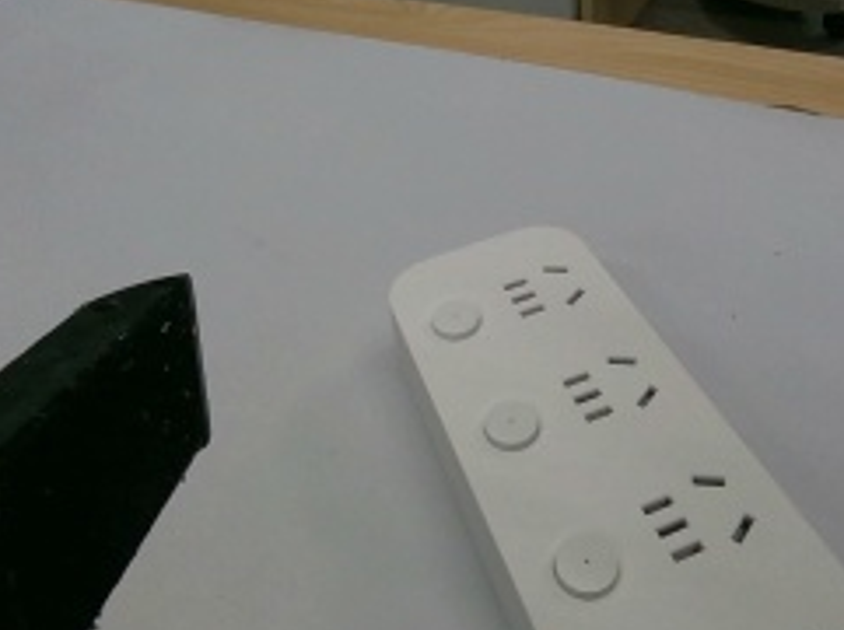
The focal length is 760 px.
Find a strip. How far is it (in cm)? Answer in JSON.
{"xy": [614, 460], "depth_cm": 18.8}
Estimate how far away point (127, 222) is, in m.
0.337
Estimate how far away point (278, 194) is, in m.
0.342
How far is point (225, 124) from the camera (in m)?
0.393
